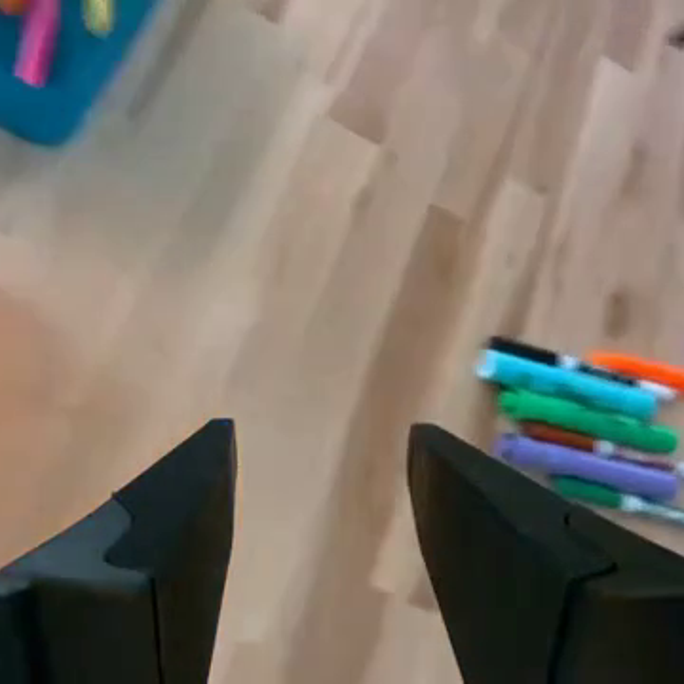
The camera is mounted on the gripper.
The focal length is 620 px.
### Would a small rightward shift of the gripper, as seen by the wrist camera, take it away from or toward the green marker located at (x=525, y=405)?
toward

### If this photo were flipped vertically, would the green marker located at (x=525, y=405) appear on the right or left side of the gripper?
right

